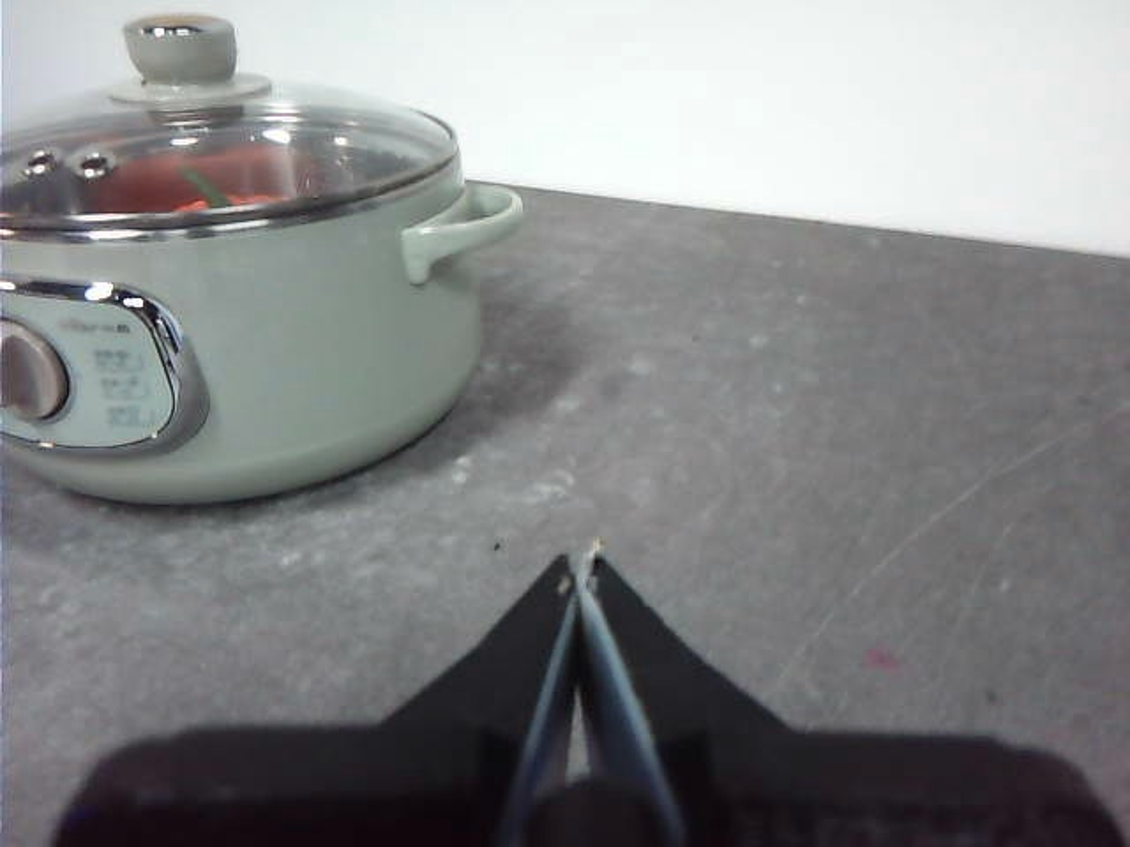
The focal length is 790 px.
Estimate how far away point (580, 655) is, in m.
0.116
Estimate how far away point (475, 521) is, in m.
0.360
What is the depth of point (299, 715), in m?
0.271
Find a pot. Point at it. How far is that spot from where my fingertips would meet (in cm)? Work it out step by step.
Where the fingertips would meet: pixel (578, 574), depth ≈ 13.4 cm
Pot: pixel (267, 353), depth ≈ 31.5 cm
Forward = object depth - fingertip depth = 31.5 - 13.4 = 18.1 cm
Right of the fingertips ≈ -12.3 cm
Down from the fingertips ≈ -5.2 cm
Straight-line distance = sqrt(forward^2 + right^2 + down^2) = sqrt(18.1^2 + (-12.3)^2 + (-5.2)^2) = 22.5 cm
